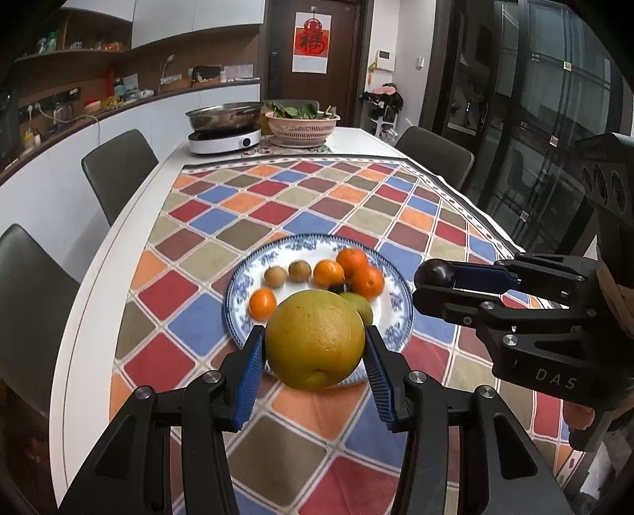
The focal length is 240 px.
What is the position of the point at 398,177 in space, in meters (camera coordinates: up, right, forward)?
(0.249, 0.228, 0.602)

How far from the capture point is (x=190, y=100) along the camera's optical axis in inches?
52.04

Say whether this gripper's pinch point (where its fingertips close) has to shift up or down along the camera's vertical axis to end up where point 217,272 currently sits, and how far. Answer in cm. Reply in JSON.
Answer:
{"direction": "up", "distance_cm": 3.1}

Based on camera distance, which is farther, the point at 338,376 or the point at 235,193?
the point at 235,193

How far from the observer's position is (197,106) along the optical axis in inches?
54.09

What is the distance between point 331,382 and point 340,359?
1.4cm

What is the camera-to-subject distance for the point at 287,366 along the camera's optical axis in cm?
9.9

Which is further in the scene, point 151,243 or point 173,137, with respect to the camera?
point 173,137

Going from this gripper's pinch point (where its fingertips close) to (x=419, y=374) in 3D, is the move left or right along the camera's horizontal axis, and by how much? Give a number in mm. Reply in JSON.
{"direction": "right", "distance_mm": 39}

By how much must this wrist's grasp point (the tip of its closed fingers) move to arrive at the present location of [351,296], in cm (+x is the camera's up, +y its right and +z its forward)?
(0.8, 3.6, 10.3)

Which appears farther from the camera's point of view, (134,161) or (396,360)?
(134,161)

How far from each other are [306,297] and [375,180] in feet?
1.75

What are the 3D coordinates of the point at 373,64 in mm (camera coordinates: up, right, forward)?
(1911, 552, 1623)

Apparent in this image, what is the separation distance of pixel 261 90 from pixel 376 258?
193.2cm

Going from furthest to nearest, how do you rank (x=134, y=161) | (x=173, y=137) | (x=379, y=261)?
(x=173, y=137), (x=134, y=161), (x=379, y=261)

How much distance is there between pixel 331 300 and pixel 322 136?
0.73 meters

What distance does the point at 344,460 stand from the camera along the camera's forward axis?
160 millimetres

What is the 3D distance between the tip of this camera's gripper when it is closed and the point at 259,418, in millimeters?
122

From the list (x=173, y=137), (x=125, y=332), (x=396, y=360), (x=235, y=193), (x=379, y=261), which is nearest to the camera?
(x=396, y=360)

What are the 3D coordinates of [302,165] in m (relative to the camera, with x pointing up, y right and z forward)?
(0.274, -0.030, 0.604)

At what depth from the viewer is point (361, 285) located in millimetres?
270

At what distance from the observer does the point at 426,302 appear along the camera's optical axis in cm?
12.9

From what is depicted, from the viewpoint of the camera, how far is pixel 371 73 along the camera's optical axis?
5.575 feet

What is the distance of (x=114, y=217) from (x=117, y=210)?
0.03 metres

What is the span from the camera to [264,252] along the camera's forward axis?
0.32 m

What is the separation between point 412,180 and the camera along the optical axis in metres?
0.60

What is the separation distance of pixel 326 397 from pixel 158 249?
33.0 centimetres
